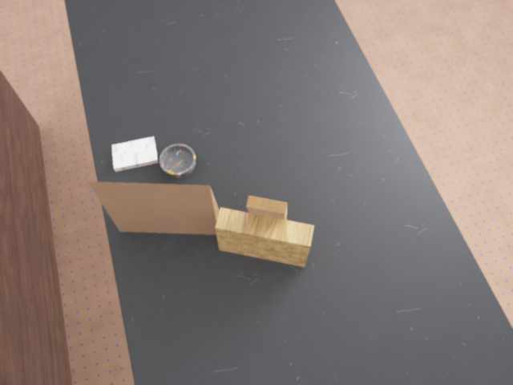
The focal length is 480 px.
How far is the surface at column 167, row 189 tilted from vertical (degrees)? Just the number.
0
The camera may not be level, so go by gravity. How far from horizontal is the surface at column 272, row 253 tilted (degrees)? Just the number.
90
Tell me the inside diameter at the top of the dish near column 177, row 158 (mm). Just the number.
53
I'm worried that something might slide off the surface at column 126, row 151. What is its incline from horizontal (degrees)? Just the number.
10
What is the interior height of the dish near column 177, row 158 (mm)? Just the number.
13
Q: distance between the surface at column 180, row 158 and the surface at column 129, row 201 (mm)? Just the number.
178
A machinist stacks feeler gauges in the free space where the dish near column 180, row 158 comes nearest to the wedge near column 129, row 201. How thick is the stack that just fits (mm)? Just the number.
60
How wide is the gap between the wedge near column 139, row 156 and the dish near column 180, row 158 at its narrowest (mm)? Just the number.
5
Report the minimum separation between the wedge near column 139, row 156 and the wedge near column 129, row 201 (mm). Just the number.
74
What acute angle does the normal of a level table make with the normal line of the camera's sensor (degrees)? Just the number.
27
